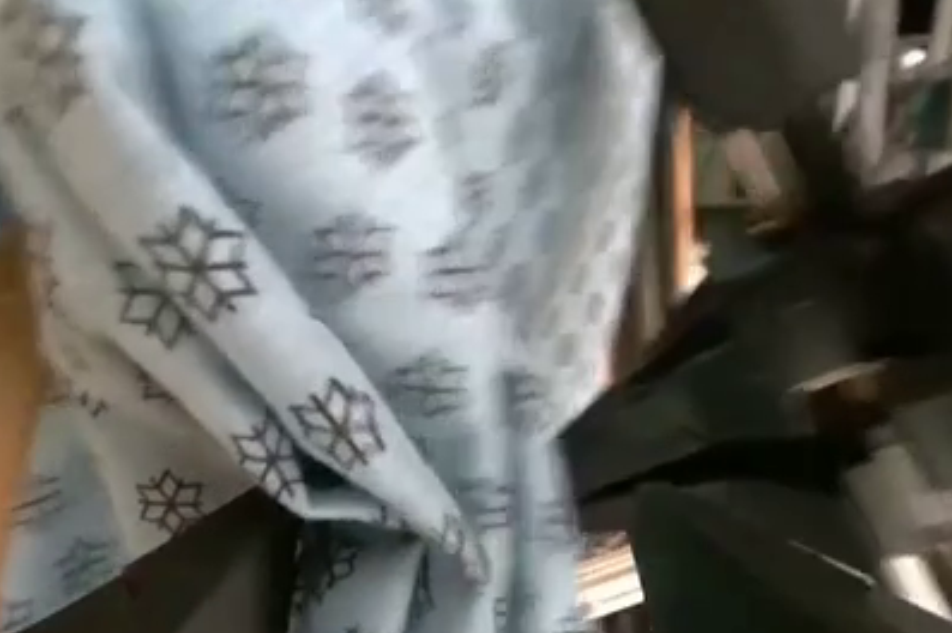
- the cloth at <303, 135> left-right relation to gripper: Left
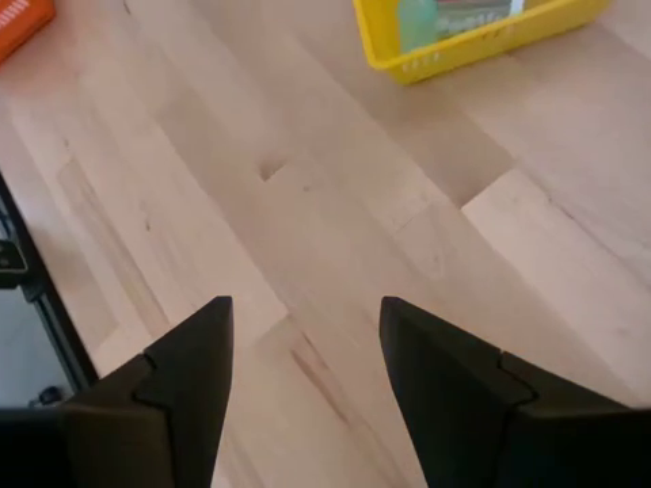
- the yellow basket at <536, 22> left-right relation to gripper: Right
